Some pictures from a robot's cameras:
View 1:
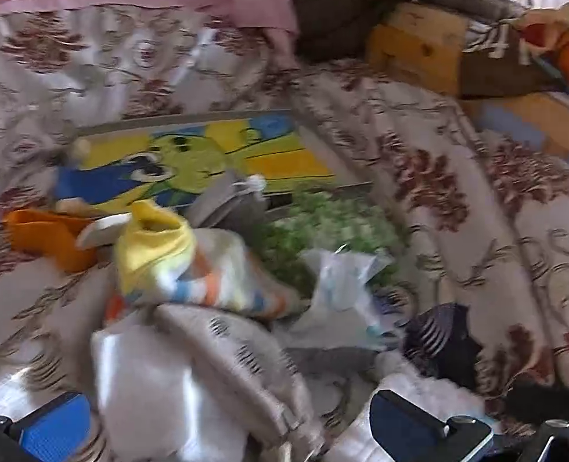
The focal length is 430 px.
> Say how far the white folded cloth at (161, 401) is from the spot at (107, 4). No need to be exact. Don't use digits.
Eighty centimetres
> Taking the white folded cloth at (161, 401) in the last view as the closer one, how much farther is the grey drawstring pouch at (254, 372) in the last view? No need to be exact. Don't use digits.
Four centimetres
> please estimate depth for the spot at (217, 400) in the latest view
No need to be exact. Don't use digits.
Twenty-five centimetres
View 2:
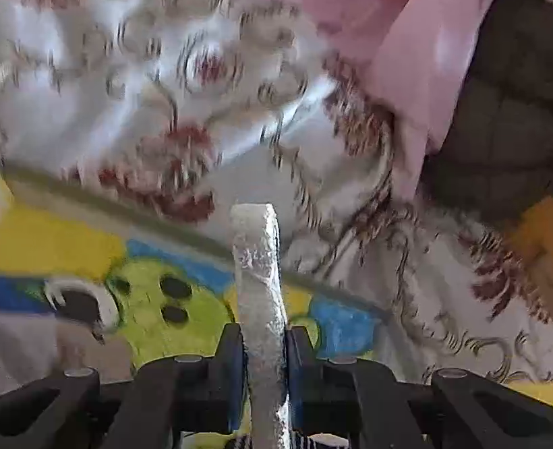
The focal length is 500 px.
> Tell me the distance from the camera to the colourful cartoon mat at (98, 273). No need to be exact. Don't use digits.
Thirty-three centimetres
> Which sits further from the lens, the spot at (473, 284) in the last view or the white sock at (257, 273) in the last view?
The spot at (473, 284) in the last view
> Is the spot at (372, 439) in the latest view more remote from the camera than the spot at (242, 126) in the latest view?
Nope
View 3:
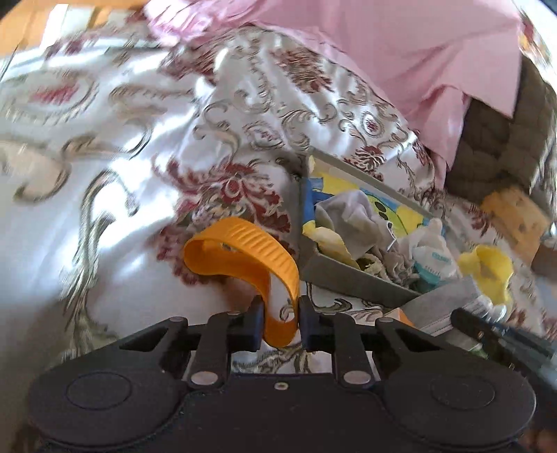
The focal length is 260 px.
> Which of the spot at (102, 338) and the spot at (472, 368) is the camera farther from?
The spot at (102, 338)
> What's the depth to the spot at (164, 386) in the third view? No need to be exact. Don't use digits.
Five centimetres
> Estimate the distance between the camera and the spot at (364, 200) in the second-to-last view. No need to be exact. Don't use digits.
Fifty-three centimetres
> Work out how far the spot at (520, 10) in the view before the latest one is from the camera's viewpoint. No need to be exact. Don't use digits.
Fifty-nine centimetres
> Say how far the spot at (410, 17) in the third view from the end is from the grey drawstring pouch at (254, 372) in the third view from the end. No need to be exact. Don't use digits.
Eighty-one centimetres
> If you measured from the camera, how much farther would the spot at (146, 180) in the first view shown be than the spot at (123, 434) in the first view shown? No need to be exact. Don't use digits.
Thirty-one centimetres
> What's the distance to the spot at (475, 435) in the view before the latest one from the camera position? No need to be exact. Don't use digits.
Seven centimetres
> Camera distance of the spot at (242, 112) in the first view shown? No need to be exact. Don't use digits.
Sixty-seven centimetres
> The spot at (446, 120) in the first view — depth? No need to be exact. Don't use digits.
Sixty-two centimetres
